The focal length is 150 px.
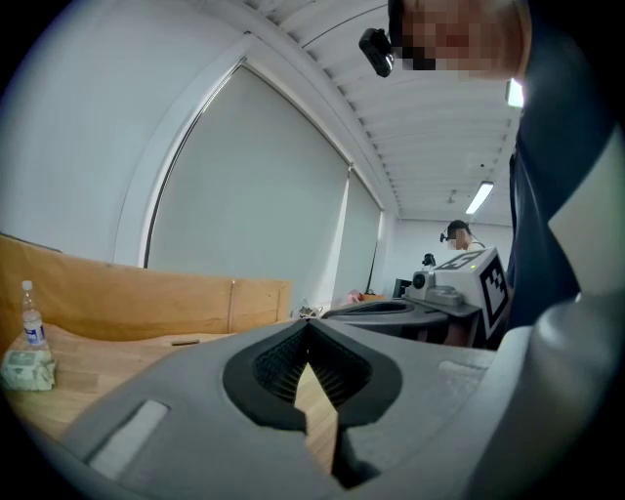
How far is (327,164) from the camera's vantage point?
1.700 meters

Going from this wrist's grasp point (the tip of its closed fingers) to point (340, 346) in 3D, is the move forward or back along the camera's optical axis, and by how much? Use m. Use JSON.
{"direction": "back", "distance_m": 0.039}

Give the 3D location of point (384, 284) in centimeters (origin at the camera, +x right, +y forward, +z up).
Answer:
(184.0, 351.2, -91.9)

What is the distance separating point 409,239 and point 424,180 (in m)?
1.669

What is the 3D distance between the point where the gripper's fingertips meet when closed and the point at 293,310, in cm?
141.9

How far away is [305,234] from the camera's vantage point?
1474 mm

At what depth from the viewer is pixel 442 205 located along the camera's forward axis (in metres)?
2.930

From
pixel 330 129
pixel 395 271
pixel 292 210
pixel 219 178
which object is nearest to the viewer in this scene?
pixel 219 178

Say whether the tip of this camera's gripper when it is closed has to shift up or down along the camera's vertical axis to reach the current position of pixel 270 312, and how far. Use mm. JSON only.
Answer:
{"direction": "down", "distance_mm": 365}

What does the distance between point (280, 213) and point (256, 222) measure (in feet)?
0.809

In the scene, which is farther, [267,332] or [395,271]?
[395,271]

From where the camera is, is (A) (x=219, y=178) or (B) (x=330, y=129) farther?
(B) (x=330, y=129)

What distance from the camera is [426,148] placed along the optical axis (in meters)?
1.704

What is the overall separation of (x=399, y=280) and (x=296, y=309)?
2677 mm

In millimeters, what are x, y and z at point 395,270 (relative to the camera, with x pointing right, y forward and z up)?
(2140, 3515, -573)

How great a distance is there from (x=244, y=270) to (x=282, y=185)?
77.1 centimetres

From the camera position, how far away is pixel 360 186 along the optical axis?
8.158 feet

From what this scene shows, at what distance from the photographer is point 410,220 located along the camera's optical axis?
12.155 ft

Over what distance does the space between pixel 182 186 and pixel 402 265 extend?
13.979 feet

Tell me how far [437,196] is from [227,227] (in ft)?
13.304

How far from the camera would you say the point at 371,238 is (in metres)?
3.048

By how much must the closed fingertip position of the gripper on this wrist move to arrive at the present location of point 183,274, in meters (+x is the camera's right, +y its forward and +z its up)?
(-0.555, 0.390, -0.056)

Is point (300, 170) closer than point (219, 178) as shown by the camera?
No

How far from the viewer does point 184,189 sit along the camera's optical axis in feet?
2.100

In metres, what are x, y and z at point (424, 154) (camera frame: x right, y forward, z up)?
(1.838, 1.833, 1.555)

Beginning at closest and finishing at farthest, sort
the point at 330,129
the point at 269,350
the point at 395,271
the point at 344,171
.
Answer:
the point at 269,350 < the point at 330,129 < the point at 344,171 < the point at 395,271

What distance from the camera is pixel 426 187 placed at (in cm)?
260.8
